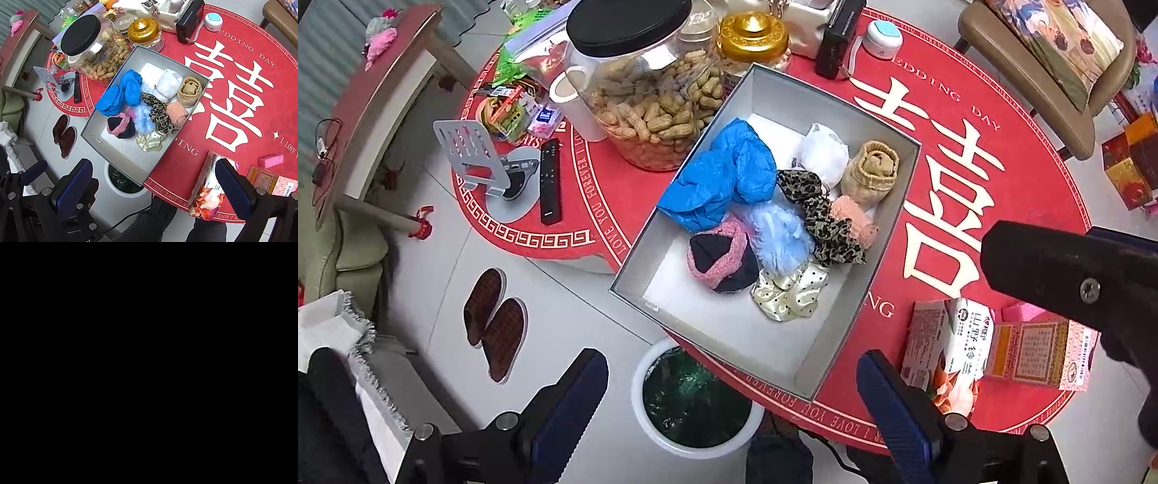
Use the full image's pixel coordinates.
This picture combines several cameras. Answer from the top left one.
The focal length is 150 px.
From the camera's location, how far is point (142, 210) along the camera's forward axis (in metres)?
0.825

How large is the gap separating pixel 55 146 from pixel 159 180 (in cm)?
107.0

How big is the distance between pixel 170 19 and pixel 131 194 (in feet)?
2.138

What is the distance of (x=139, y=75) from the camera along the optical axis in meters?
0.376

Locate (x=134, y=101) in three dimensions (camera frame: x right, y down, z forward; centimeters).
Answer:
(-3.3, -4.7, 34.3)

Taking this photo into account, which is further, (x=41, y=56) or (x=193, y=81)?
(x=41, y=56)

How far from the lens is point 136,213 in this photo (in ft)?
2.729

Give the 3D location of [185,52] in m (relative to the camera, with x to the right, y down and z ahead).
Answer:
(0.112, -0.214, 0.410)

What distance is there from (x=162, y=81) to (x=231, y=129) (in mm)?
228

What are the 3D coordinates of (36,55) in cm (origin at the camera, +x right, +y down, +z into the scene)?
(-147.1, -84.4, 134.8)

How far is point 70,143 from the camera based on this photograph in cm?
96.5

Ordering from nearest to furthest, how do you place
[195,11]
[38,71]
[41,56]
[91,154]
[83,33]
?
[83,33], [195,11], [38,71], [91,154], [41,56]

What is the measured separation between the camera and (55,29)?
1.297 m

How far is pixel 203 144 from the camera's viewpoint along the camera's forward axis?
1.224ft

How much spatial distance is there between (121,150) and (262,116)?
0.432 m

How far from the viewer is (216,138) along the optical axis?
36.5cm

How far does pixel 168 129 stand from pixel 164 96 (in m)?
0.090

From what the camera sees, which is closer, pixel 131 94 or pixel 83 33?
pixel 83 33

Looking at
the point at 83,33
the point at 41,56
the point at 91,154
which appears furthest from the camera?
the point at 41,56

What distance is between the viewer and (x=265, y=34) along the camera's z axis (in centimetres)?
33.8

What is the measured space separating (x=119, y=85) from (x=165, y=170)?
0.256m

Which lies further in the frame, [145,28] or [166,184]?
[166,184]

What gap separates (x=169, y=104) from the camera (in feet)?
1.187
